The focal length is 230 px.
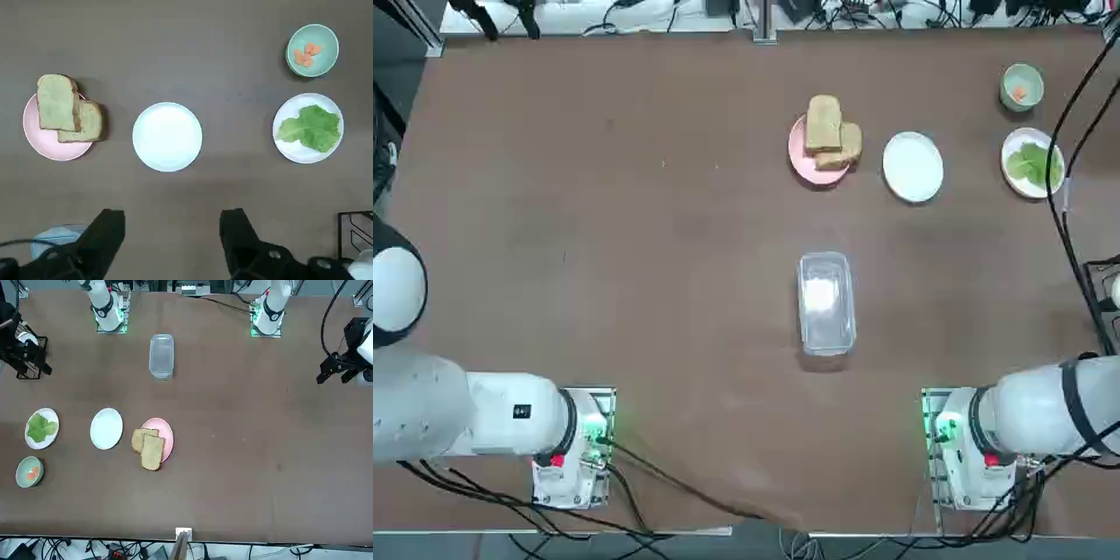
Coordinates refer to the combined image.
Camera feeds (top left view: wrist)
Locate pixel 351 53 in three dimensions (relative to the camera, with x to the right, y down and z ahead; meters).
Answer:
(0.422, -0.230, 0.577)

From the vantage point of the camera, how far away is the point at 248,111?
603 mm

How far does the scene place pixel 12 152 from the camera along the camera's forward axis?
63.7cm

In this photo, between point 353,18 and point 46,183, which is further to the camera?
point 46,183

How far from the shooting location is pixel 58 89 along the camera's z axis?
562mm

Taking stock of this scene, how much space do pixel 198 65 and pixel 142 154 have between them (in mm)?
280

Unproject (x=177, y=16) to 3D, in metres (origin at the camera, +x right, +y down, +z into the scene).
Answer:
(-0.026, -0.326, 0.580)

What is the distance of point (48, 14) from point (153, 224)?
637 millimetres

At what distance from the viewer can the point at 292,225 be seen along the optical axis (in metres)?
0.64

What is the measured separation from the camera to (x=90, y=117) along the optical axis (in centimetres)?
56.7

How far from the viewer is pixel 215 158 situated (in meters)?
0.62

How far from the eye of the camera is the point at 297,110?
59.2 centimetres

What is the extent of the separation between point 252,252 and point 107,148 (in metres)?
0.59

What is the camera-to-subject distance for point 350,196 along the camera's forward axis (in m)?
0.62

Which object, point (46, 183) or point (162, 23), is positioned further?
point (46, 183)

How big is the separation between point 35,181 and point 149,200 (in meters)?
0.34
